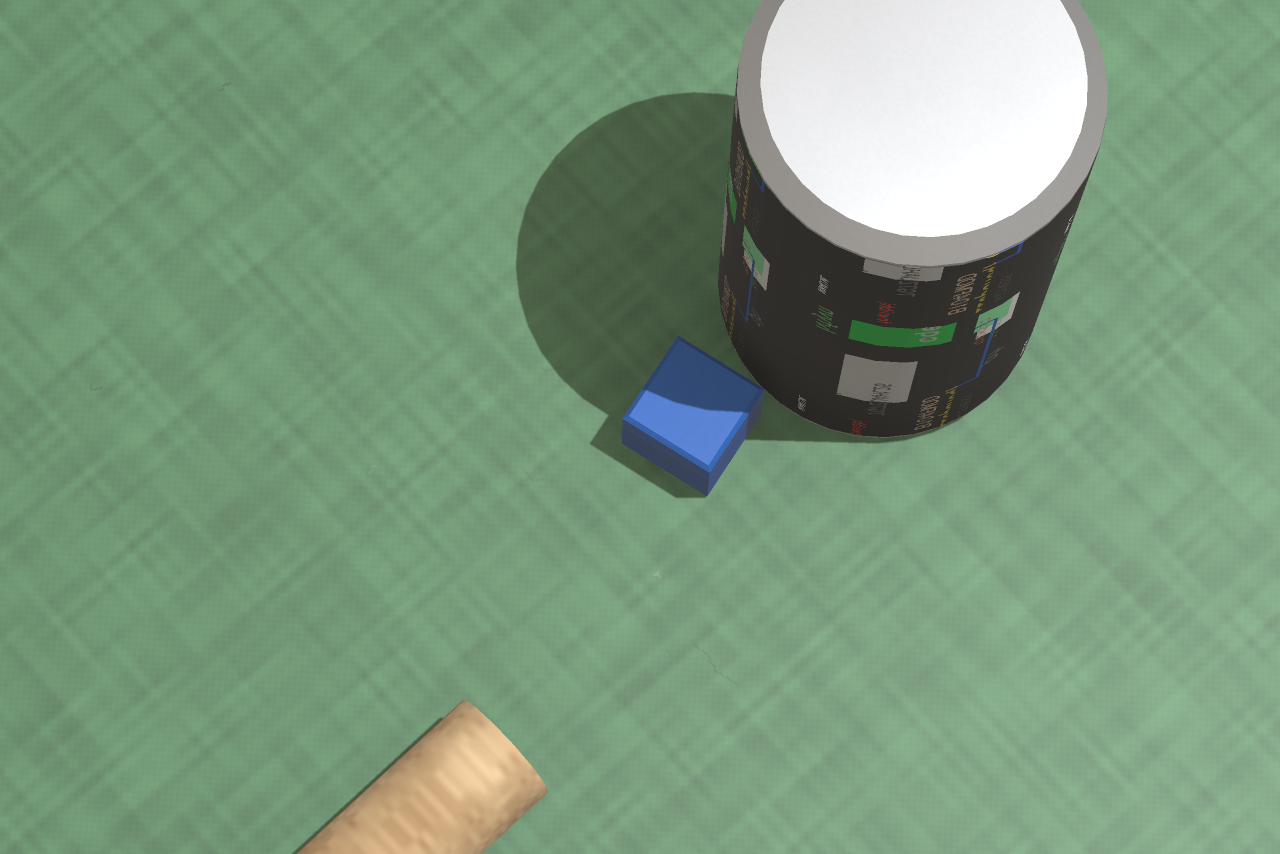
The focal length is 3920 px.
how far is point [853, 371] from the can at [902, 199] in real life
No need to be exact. It's about 3 inches.
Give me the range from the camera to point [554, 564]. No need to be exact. 31 inches from the camera.
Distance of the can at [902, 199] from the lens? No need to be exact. Roughly 27 inches from the viewpoint.
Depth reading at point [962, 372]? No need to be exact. 30 inches or so.
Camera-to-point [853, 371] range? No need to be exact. The camera is 30 inches from point [853, 371].
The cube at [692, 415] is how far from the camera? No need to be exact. The cube at [692, 415] sits about 31 inches away.
